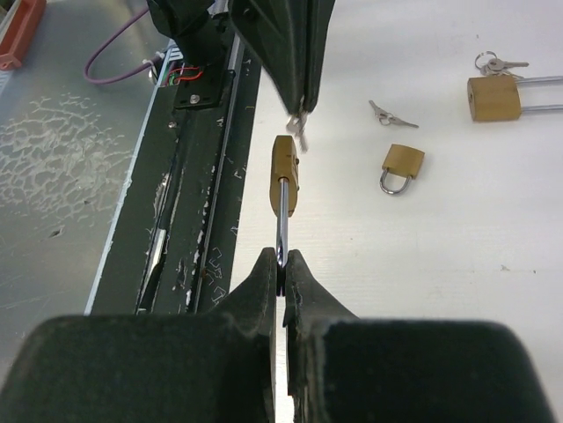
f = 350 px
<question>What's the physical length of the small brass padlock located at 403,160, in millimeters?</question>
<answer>It comes to about 54 mm.</answer>
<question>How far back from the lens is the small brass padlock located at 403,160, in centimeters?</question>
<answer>Its depth is about 36.8 cm.</answer>
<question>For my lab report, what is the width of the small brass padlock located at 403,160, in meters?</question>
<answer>About 0.037 m.</answer>
